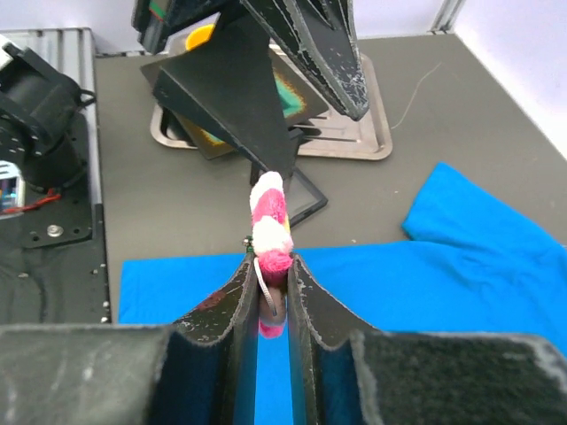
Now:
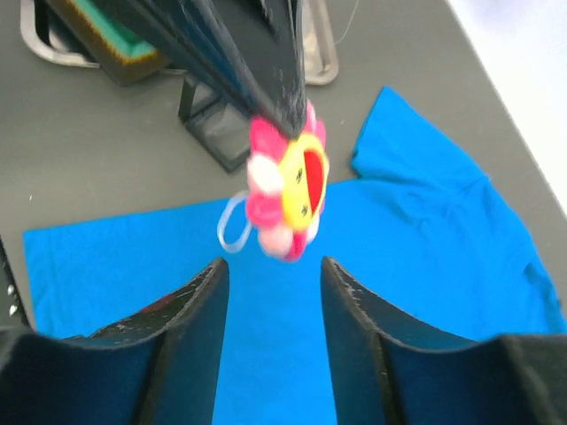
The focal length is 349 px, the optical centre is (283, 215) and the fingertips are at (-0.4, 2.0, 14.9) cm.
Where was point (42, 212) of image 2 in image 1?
[139, 249]
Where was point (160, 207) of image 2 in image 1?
[226, 252]
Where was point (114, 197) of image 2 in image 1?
[193, 241]
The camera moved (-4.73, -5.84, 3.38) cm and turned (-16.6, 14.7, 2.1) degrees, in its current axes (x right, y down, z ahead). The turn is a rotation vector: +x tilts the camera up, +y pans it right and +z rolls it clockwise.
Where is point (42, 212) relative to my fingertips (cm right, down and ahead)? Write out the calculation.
In image 1: (139, 249)
Lens distortion: small
Corrected for the turn = (139, 249) rotated by (16.6, -14.7, -2.1) degrees = (15, 152)
Parallax in y = 152 − 212 = -60 px
Pixels from centre = 152 − 215 = -63 px
Depth = (focal length × move down − pixels from centre × move ahead) ÷ parallax = (349 × (-5.84) − (-63) × 3.38) ÷ (-60) = (-2038.16 − (-212.94)) ÷ (-60) = -1825.22 ÷ (-60) = 30.4 cm
Right of the camera ≈ -21.3 cm
Down from the camera ≈ -0.2 cm
From the fingertips = (right, down, depth) − fingertips = (-21.3, -0.2, 30.4) − (-0.4, 2.0, 14.9) = (-20.9, -2.2, 15.5) cm
Would the fingertips close on that exact spot? no
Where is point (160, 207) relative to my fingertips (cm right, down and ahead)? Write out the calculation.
In image 1: (226, 252)
Lens distortion: small
Corrected for the turn = (226, 252) rotated by (16.6, -14.7, -2.1) degrees = (126, 152)
Parallax in y = 152 − 207 = -55 px
Pixels from centre = 152 − 215 = -63 px
Depth = (focal length × move down − pixels from centre × move ahead) ÷ parallax = (349 × (-5.84) − (-63) × 3.38) ÷ (-55) = (-2038.16 − (-212.94)) ÷ (-55) = -1825.22 ÷ (-55) = 33.2 cm
Right of the camera = (x − centre x) × depth ÷ focal length = (160 − 283) × 33.2 ÷ 349 = -11.7 cm
Down from the camera = (y − centre y) × depth ÷ focal length = (207 − 215) × 33.2 ÷ 349 = -0.8 cm
From the fingertips = (right, down, depth) − fingertips = (-11.7, -0.8, 33.2) − (-0.4, 2.0, 14.9) = (-11.3, -2.8, 18.3) cm
Would the fingertips close on that exact spot? no
